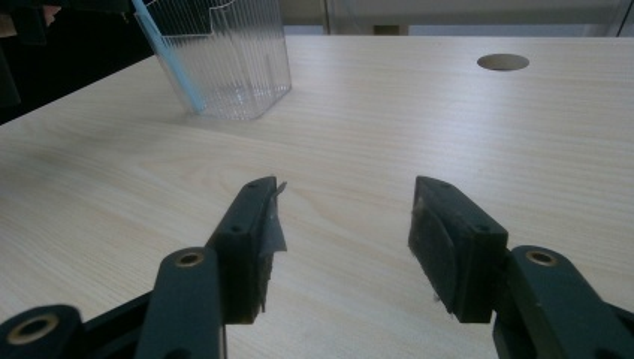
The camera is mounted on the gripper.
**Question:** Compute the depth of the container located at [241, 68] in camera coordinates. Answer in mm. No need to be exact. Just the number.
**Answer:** 288

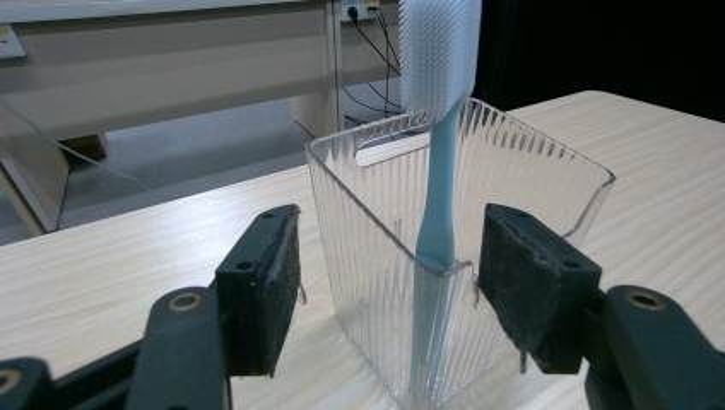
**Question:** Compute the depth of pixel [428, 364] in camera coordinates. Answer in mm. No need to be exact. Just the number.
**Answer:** 144

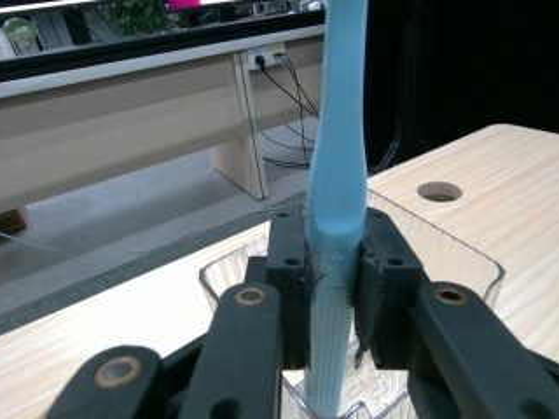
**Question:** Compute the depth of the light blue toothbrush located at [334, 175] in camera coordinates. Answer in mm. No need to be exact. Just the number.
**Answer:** 80

